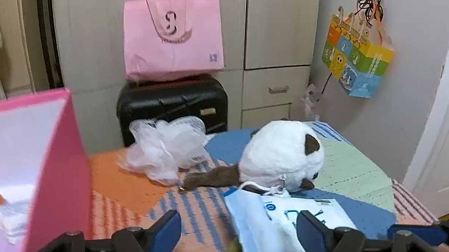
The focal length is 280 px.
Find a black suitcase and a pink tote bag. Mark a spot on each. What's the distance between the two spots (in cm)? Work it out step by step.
Black suitcase: at (201, 96), depth ~ 84.0 cm
Pink tote bag: at (172, 36), depth ~ 79.7 cm
Difference in the image plane ~ 20.9 cm
Depth difference = 84.0 - 79.7 = 4.3 cm
Straight-line distance = sqrt(difference in the image plane**2 + depth difference**2) = sqrt(20.9**2 + 4.3**2) = 21.3 cm
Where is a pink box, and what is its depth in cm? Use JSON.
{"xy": [20, 147], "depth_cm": 23.3}
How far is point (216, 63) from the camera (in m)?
0.85
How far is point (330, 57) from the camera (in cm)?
93.9
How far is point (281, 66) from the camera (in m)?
1.16
